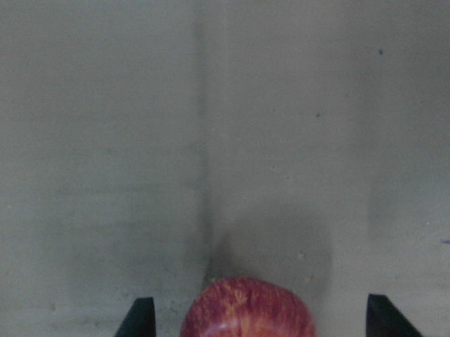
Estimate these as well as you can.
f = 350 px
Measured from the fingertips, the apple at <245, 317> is 27 mm away.
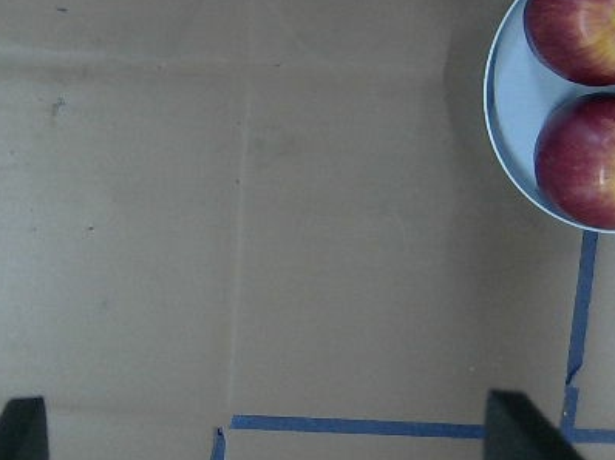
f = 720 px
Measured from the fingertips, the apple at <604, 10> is 331 mm away.
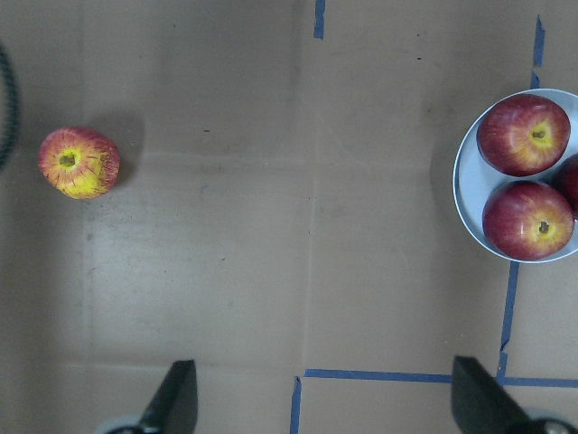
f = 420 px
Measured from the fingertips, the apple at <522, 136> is 330 mm away.
